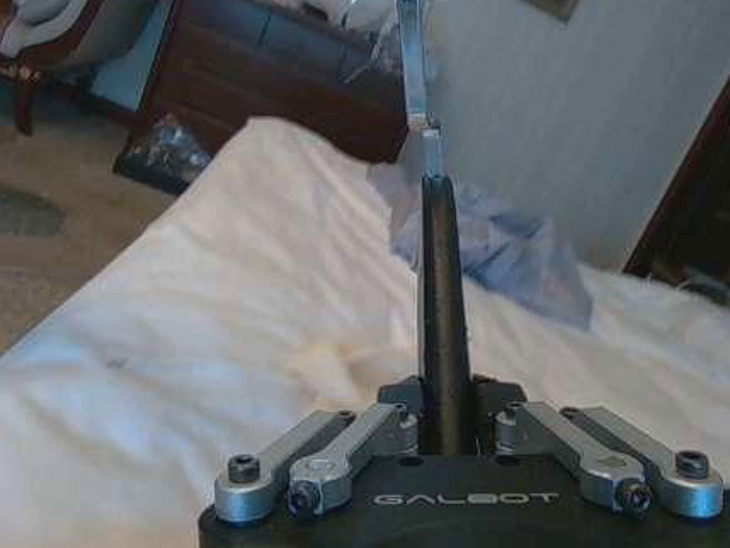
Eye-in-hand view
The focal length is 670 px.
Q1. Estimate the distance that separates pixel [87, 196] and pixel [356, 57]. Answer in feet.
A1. Around 4.1 feet

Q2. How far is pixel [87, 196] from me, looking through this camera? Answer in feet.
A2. Around 8.0 feet

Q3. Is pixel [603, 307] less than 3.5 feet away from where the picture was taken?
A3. No

